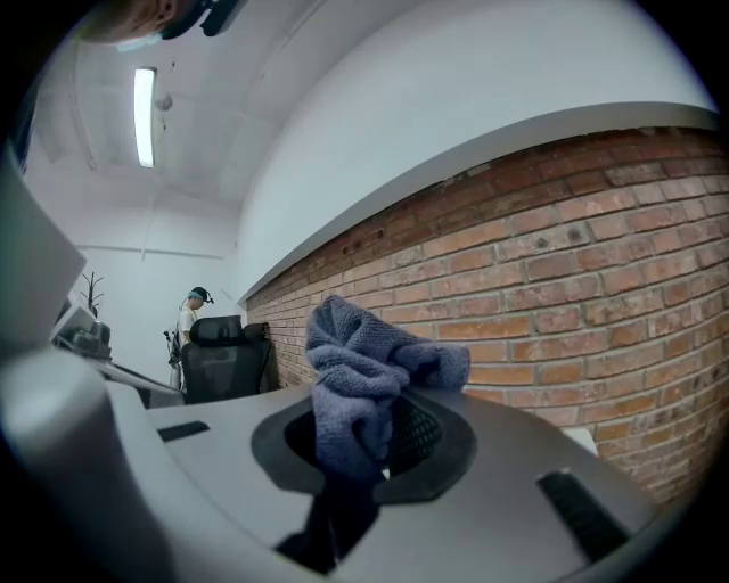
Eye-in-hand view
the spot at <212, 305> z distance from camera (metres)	2.11
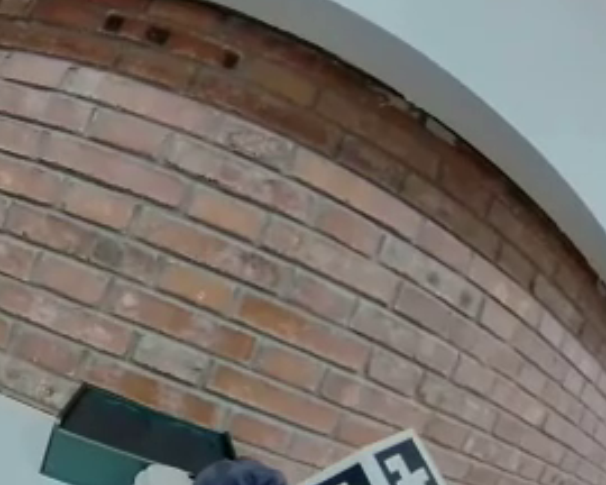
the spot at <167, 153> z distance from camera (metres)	0.50
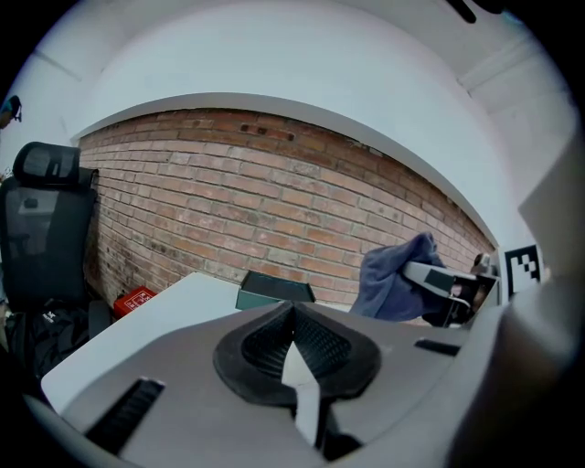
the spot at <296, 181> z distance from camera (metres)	0.51
